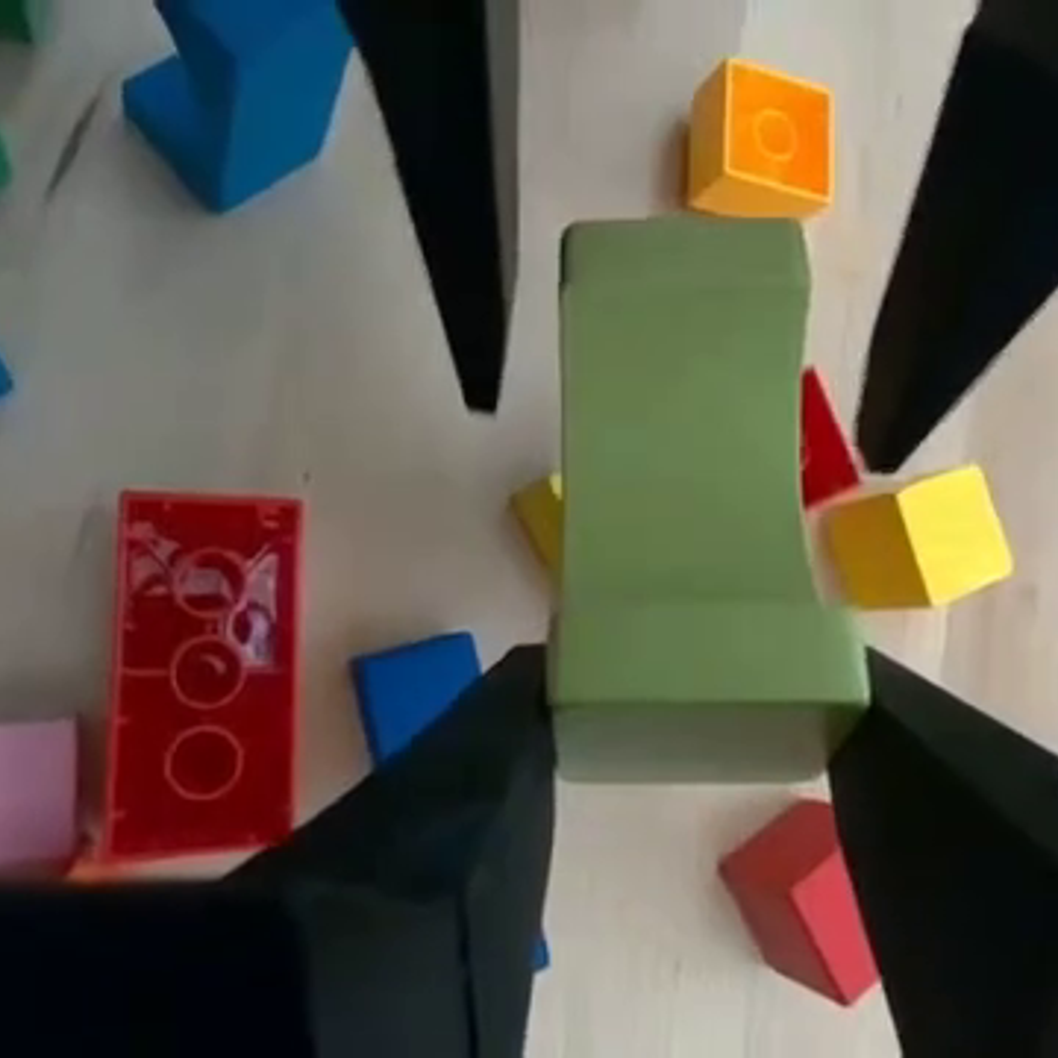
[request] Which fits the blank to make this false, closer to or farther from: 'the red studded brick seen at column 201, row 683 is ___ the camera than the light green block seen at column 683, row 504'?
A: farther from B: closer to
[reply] B
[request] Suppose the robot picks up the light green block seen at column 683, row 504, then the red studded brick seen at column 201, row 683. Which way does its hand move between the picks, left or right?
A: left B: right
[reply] A
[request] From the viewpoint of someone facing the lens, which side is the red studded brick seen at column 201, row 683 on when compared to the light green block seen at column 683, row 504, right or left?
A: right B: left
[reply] A
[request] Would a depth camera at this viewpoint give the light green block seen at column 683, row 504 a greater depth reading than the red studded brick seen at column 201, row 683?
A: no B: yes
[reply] A
